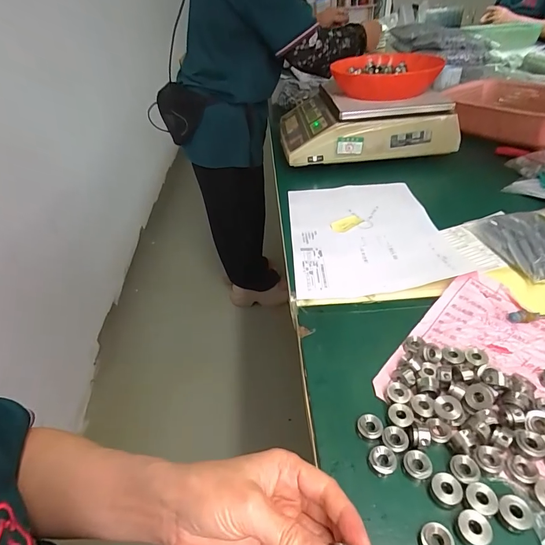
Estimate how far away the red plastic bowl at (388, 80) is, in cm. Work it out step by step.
Edges: (330, 70), (442, 70)
True span ~ 22.5 cm
Span in pixels = 442 - 330 = 112 px
Focal length ~ 360 px
Depth = focal length * true span / span in pixels = 360 * 22.5 / 112 = 72.3 cm
